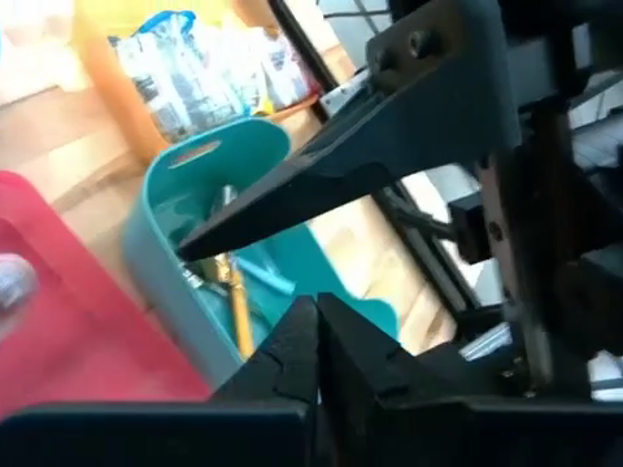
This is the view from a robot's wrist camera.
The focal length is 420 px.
- depth reading for the point at (475, 127): 3 in
- real distance the point at (342, 87) to the point at (209, 87): 12 in
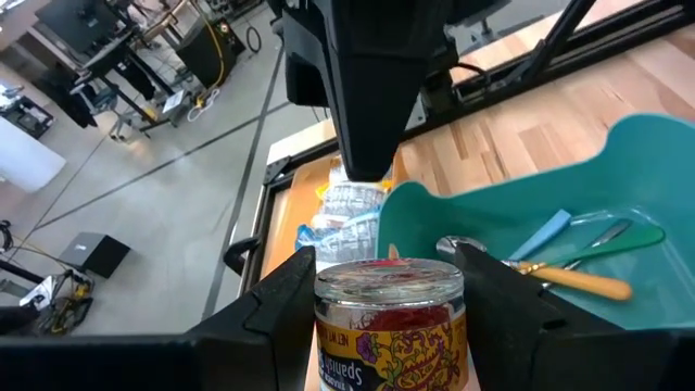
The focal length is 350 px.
- depth reading for the point at (560, 45): 20 in
- real distance the point at (172, 116) to the point at (560, 45): 180 in
